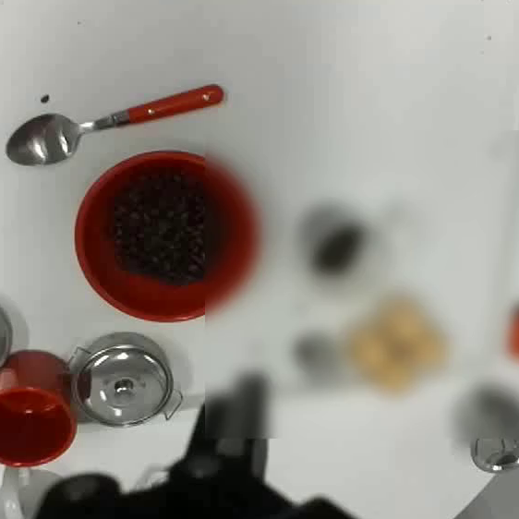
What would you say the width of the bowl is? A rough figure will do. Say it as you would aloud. One hundred sixty-four millimetres.
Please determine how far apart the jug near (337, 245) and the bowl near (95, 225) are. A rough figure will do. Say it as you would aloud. Two hundred forty-three millimetres.
